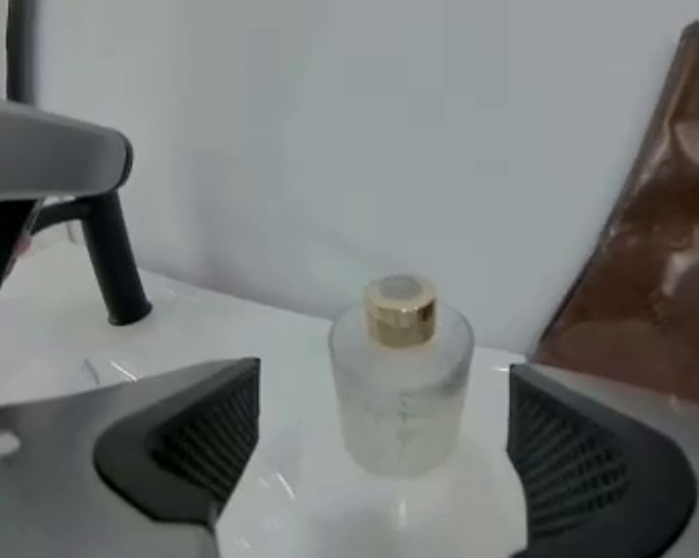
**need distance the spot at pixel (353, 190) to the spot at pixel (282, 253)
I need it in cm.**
~9.4 cm

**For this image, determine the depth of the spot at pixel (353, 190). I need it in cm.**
~22.1 cm

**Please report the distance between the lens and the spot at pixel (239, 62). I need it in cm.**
~21.3 cm

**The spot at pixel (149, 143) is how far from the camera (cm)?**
~29.4 cm

